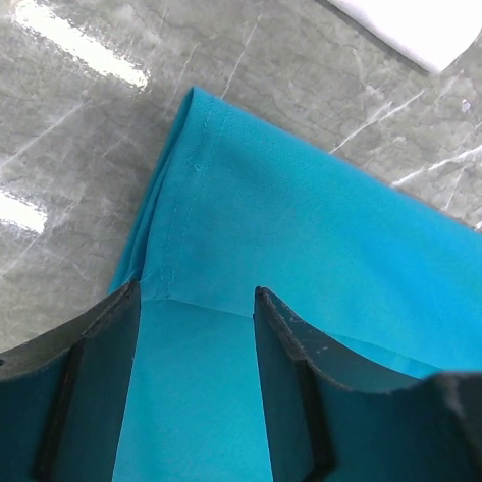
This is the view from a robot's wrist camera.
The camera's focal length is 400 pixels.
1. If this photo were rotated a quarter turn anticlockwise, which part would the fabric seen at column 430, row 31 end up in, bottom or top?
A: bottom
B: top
B
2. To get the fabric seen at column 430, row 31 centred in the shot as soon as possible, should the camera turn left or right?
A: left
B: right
B
